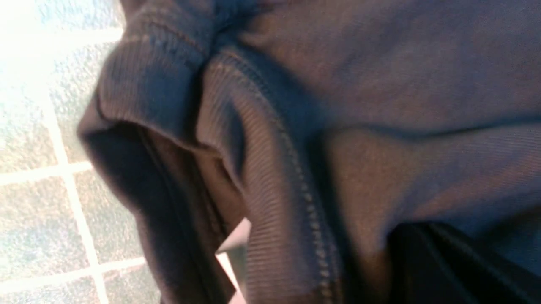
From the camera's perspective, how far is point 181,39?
0.312ft

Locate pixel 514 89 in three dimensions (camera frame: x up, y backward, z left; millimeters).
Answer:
(21, -120, -76)

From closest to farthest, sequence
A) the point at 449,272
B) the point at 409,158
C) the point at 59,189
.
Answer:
the point at 449,272 → the point at 409,158 → the point at 59,189

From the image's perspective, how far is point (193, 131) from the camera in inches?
4.02

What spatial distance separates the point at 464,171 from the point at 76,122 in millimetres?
121

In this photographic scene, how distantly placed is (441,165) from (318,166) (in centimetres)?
3.5

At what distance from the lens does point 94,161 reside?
106 mm

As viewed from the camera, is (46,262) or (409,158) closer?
(409,158)

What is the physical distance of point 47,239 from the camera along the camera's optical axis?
13.7 cm

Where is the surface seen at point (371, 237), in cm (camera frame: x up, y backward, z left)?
(-2.1, -9.7, -2.5)

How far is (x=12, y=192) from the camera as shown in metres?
0.129

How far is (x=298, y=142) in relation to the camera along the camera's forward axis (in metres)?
0.100

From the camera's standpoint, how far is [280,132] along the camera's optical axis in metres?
0.095

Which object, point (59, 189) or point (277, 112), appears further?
point (59, 189)

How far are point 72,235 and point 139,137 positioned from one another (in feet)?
0.183

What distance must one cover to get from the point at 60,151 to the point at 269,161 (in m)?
0.078

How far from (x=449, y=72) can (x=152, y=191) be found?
0.096 metres

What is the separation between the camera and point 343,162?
0.344ft

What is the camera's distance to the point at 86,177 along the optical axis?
13.2 centimetres

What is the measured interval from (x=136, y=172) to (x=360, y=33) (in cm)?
7.6

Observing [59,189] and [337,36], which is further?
[59,189]

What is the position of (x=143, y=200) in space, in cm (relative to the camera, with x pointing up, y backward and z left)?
(-1.3, -11.1, 3.7)

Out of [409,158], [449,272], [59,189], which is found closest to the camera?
[449,272]
